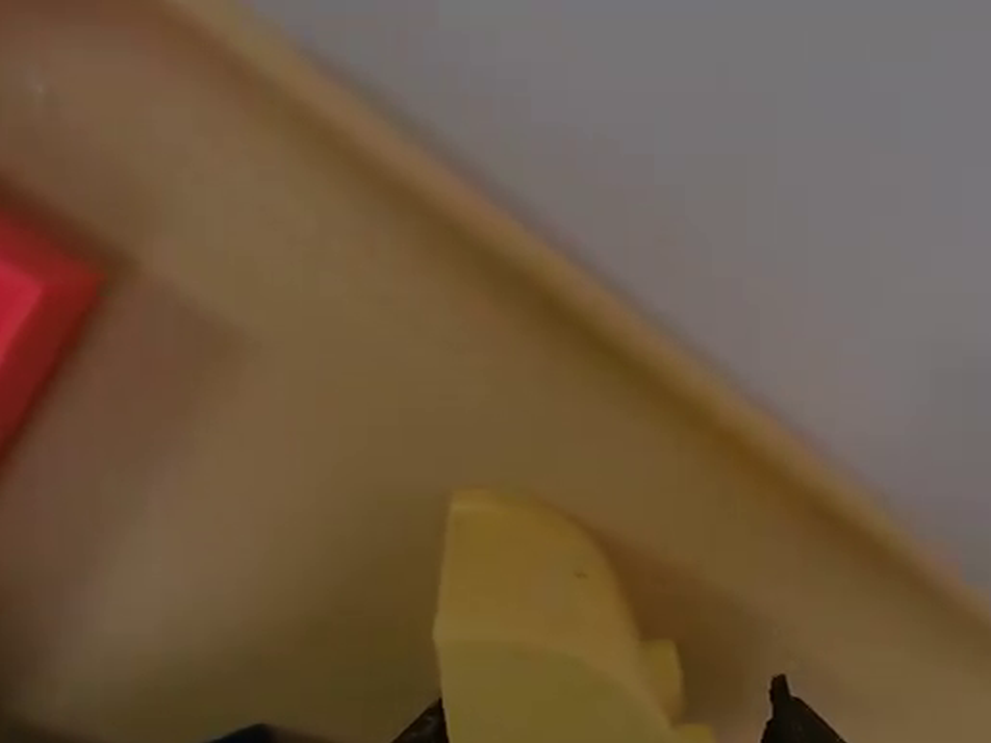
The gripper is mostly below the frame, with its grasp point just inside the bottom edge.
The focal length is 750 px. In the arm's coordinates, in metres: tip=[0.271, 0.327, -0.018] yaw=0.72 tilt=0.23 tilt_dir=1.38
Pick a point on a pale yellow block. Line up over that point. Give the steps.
Pale yellow block: pixel (557, 740)
Going straight down, the gripper lands at: (613, 741)
Error right in the picture ≈ -0.009 m
Error up in the picture ≈ 0.017 m
Picture right, in the arm's axes = (cos(yaw), sin(yaw)) = (cos(0.72), sin(0.72)) = (0.752, 0.659)
Picture up, in the arm's axes = (-sin(yaw), cos(yaw)) = (-0.659, 0.752)
Move = error right * picture right + error up * picture up = -0.009 * (0.752, 0.659) + 0.017 * (-0.659, 0.752) = (-0.018, 0.007) m
New position = tip + move = (0.271, 0.327) + (-0.018, 0.007) = (0.253, 0.334) m
Distance to move = sqrt((-0.018)^2 + 0.007^2) = 0.019 m
Already lined up (within 0.02 m)? 0.019 < 0.02, so yes
